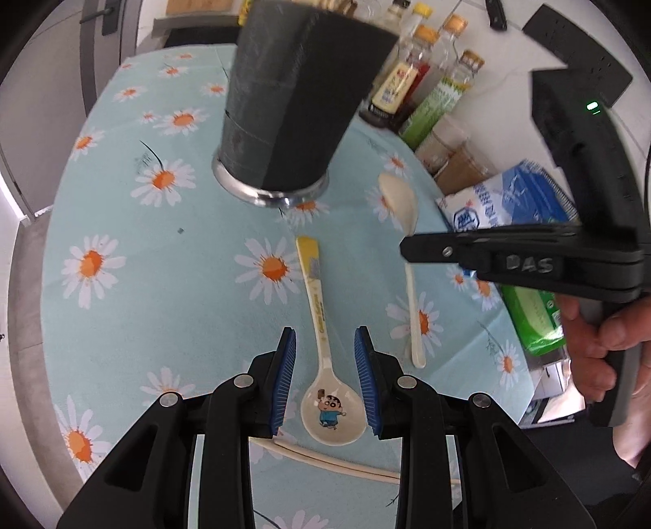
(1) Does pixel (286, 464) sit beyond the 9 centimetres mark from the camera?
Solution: Yes
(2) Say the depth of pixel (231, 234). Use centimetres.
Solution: Somewhere near 18.3 centimetres.
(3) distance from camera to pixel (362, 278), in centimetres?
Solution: 21.0 centimetres from the camera.
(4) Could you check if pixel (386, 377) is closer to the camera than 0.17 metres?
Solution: Yes
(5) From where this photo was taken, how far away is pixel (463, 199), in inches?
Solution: 10.8 inches or so.
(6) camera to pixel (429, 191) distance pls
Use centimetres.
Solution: Its depth is about 32.2 centimetres.
